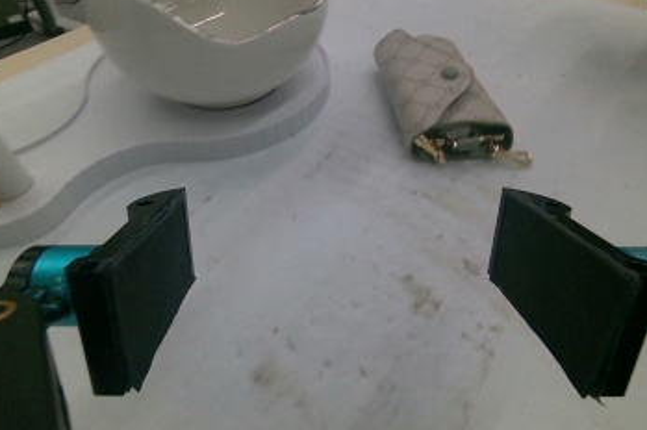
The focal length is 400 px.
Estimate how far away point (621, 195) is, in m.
0.221
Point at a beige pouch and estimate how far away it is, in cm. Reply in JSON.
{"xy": [455, 128], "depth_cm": 22.7}
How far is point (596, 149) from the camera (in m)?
0.248
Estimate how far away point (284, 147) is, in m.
0.247
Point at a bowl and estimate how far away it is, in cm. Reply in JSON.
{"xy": [208, 43], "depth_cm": 18.9}
